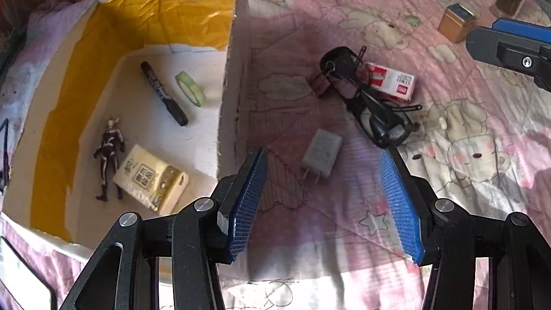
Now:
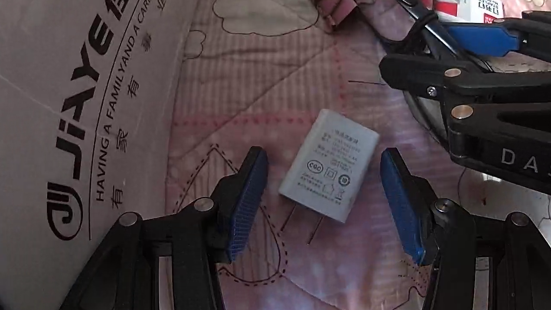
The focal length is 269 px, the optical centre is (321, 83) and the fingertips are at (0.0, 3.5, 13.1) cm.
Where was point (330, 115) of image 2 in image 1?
[321, 131]
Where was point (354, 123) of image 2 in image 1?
[332, 133]
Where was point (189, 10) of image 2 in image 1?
[245, 87]
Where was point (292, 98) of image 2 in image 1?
[303, 127]
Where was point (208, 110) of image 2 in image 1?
[264, 134]
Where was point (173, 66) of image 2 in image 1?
[246, 115]
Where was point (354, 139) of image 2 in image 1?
[332, 139]
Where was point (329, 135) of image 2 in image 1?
[321, 138]
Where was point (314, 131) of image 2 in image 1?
[314, 137]
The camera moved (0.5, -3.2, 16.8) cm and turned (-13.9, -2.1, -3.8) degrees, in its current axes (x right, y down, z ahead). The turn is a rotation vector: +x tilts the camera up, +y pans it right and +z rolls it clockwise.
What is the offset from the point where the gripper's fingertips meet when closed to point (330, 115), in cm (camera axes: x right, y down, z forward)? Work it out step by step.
Same point in image 1: (321, 131)
Lens distortion: small
Corrected for the turn = (321, 131) rotated by (13.9, 2.1, 3.8) degrees = (330, 65)
Shift in y = 65 − 115 = -50 px
Pixels from centre = 65 − 83 = -18 px
Depth = (focal length × move down − pixels from centre × move ahead) / shift = (269 × (-3.2) − (-18) × 16.8) / (-50) = (-860.8 − (-302.4)) / (-50) = -558.4 / (-50) = 11.2 cm
Right of the camera = (x − centre x) × depth / focal length = (330 − 321) × 11.2 / 269 = 0.4 cm
Down from the camera = (y − centre y) × depth / focal length = (115 − 83) × 11.2 / 269 = 1.3 cm
From the fingertips = (right, down, depth) − fingertips = (0.4, 1.3, 11.2) − (0.0, 3.5, 13.1) = (0.4, -2.2, -1.9) cm
Between the fingers? no
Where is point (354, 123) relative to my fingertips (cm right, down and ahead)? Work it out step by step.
Same point in image 1: (332, 133)
Lens distortion: small
Corrected for the turn = (332, 133) rotated by (13.9, 2.1, 3.8) degrees = (341, 68)
Shift in y = 68 − 123 = -55 px
Pixels from centre = 68 − 83 = -15 px
Depth = (focal length × move down − pixels from centre × move ahead) / shift = (269 × (-3.2) − (-15) × 16.8) / (-55) = (-860.8 − (-252)) / (-55) = -608.8 / (-55) = 11.1 cm
Right of the camera = (x − centre x) × depth / focal length = (354 − 321) × 11.1 / 269 = 1.4 cm
Down from the camera = (y − centre y) × depth / focal length = (123 − 83) × 11.1 / 269 = 1.7 cm
From the fingertips = (right, down, depth) − fingertips = (1.4, 1.7, 11.1) − (0.0, 3.5, 13.1) = (1.4, -1.8, -2.0) cm
Between the fingers? no
